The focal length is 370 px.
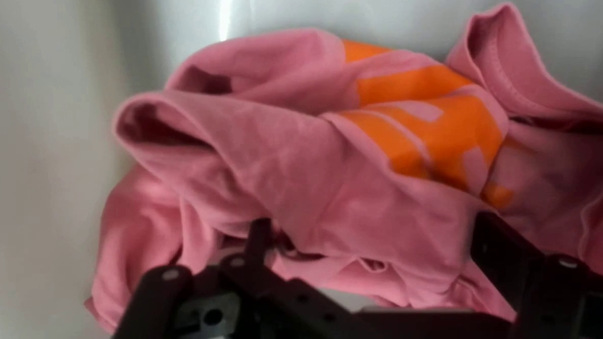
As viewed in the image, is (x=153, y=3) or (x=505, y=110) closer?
(x=505, y=110)

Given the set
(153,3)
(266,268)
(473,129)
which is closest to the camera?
(266,268)

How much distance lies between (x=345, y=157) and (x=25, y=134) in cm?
12.2

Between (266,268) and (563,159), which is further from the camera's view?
(563,159)

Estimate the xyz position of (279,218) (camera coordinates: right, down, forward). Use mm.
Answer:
(-8, 18, 136)

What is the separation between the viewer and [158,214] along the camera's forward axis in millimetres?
180

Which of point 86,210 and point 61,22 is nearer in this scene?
point 61,22

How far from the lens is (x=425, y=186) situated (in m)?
0.13

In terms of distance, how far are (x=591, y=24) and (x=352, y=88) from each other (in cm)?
8.8

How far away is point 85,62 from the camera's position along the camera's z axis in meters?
0.16

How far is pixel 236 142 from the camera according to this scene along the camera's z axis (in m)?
0.12

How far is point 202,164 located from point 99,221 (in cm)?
8.7

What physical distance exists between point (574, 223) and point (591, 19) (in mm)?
75

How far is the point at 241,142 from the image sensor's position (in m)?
0.12

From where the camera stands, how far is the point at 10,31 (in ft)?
0.44

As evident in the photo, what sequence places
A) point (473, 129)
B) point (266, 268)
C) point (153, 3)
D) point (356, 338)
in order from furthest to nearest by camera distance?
1. point (153, 3)
2. point (473, 129)
3. point (266, 268)
4. point (356, 338)

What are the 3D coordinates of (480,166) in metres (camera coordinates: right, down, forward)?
(0.066, -0.001, 0.137)

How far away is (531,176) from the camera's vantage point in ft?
0.47

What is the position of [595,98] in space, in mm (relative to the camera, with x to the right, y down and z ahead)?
(114, -27, 145)

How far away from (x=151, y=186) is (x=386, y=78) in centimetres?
11.9

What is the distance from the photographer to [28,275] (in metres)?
0.15

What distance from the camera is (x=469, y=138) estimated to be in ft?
0.44

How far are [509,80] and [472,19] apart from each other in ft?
0.09
